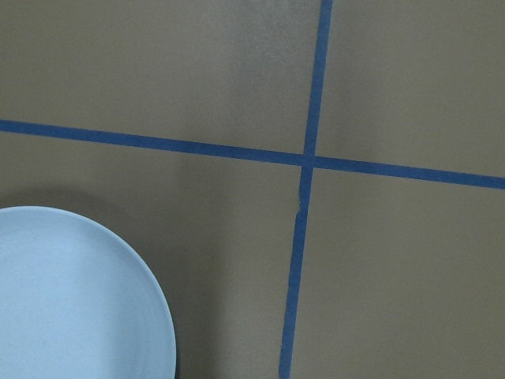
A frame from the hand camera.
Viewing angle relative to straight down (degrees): 1
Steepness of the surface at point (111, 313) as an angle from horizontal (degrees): 4
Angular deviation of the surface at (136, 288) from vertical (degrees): 61
